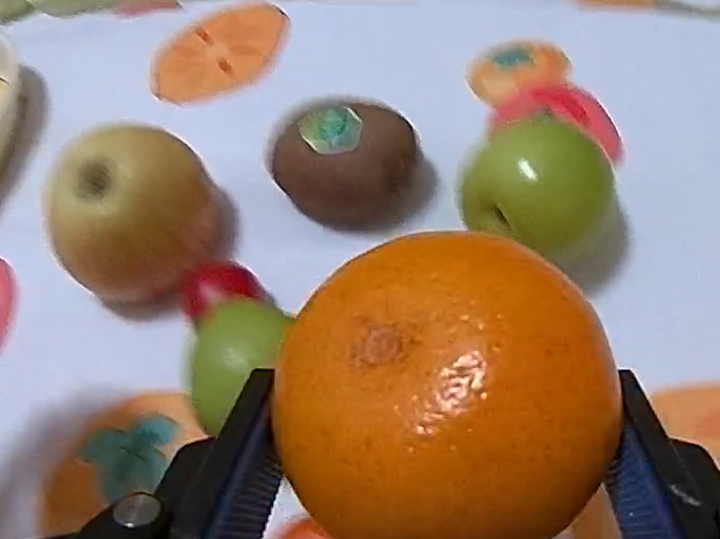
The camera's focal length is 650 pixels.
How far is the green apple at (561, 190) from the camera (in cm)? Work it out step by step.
Real size ≈ 5.0 cm
Opposite edges: (473, 158), (611, 209)
Size in the image = √((611 - 473)² + (209 - 158)²) = 147 px
Distance from the camera = focal length × real size / size in the image = 650 × 5.0 / 147 = 22.1 cm
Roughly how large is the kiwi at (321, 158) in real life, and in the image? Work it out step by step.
Real size ≈ 5.9 cm
Opposite edges: (270, 149), (415, 176)
Size in the image = √((415 - 270)² + (176 - 149)²) = 147 px
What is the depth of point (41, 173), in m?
0.310
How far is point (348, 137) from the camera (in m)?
0.238
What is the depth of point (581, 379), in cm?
9.3
